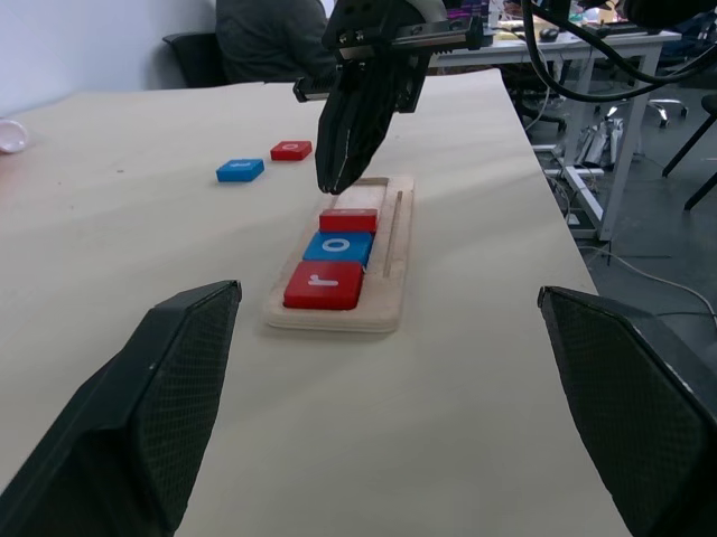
Locate a wooden tray with one point.
=> (394,263)
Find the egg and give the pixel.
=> Can't see any egg
